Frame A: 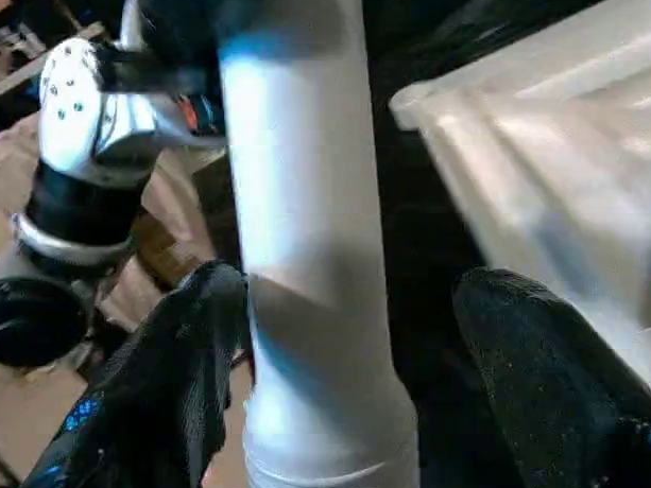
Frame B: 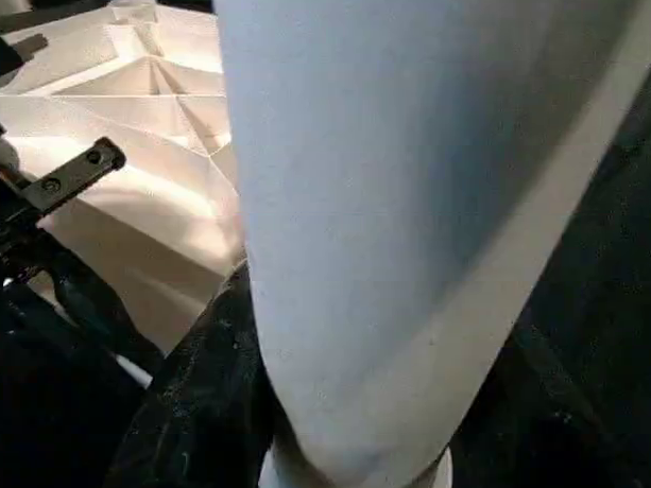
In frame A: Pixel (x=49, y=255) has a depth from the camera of 10 inches.
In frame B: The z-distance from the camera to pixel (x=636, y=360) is 7 inches.
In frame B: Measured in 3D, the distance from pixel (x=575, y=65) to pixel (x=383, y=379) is 2 inches.
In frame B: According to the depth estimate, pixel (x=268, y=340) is 3 inches from the camera.
